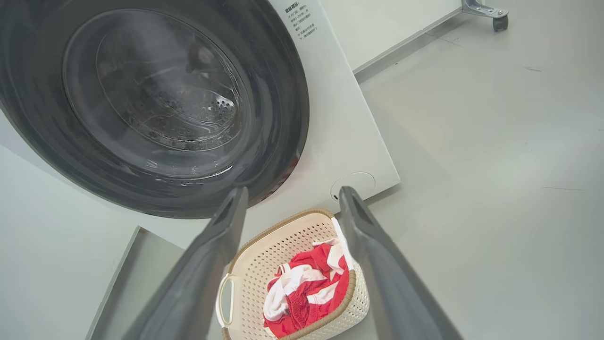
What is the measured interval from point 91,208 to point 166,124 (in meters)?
0.890

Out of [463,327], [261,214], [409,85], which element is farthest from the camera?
[409,85]

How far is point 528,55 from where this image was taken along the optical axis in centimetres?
60.2

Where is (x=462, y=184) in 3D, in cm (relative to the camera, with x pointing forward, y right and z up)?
(49.3, 34.5, 1.2)

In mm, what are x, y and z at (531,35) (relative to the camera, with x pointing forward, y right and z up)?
(641, 678, 459)

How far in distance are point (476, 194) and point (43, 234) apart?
139.3cm

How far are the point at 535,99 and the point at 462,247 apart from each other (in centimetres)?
41.0

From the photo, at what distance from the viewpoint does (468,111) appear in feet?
1.980

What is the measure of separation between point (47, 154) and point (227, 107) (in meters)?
0.322

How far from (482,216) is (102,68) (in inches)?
27.94

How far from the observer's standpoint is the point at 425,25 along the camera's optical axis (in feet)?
2.825

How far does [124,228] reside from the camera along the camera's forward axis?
42.70 inches

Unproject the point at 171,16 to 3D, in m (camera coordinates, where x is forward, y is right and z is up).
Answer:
(0.303, -0.177, 0.235)

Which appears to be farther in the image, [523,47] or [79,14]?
[523,47]

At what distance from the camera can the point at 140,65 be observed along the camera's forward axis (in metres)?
0.368

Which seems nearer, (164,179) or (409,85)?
(164,179)

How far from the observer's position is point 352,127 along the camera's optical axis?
1.471ft

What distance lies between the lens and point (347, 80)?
0.391 meters

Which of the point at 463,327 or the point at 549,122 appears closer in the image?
the point at 463,327

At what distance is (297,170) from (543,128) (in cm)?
52.3

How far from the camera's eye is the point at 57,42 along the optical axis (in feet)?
0.985

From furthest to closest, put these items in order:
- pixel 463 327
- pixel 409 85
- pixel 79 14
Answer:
pixel 409 85 > pixel 463 327 > pixel 79 14

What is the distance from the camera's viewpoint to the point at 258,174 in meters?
0.450
